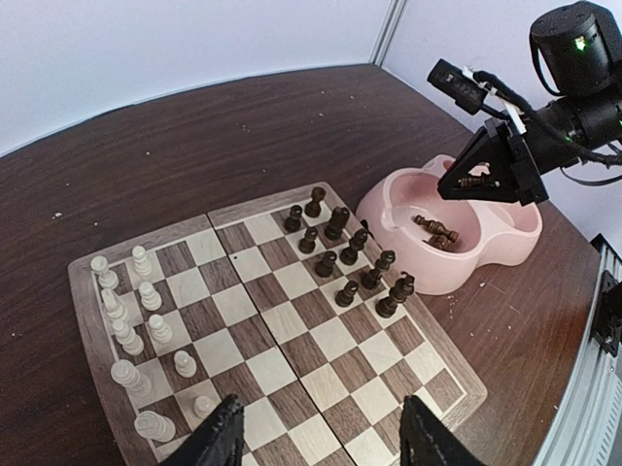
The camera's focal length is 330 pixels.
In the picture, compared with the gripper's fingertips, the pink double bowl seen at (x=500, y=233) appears higher.
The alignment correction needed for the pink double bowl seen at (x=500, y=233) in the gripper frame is 22cm right and 5cm down.
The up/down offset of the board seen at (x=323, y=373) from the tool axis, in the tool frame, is 10cm down.
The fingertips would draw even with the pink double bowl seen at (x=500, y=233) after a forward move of 27cm.
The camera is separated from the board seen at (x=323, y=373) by 24cm.
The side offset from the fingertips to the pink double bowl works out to 22cm right.
